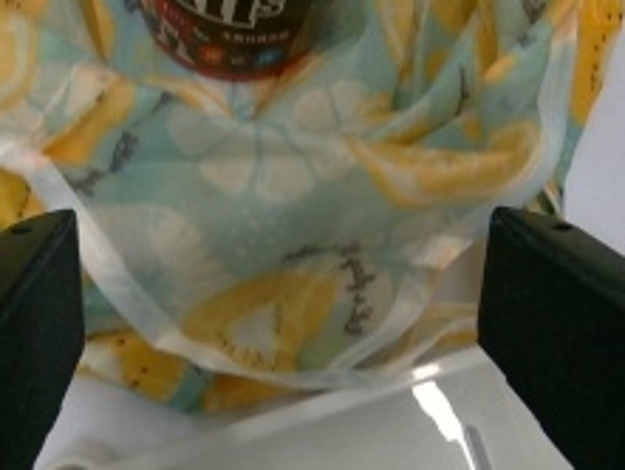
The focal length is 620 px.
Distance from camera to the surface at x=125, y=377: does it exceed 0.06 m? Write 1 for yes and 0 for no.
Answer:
1
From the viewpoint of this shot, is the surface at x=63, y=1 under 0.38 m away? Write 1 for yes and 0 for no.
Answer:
1
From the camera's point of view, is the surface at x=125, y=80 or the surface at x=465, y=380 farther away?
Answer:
the surface at x=465, y=380
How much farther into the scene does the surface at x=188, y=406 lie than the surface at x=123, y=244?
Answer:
about 0.037 m
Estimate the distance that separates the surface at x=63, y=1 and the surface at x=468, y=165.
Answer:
about 0.124 m
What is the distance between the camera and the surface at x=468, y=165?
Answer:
about 0.134 m
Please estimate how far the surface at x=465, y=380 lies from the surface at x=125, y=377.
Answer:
about 0.105 m
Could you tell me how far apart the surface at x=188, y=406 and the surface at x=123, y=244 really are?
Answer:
about 0.058 m
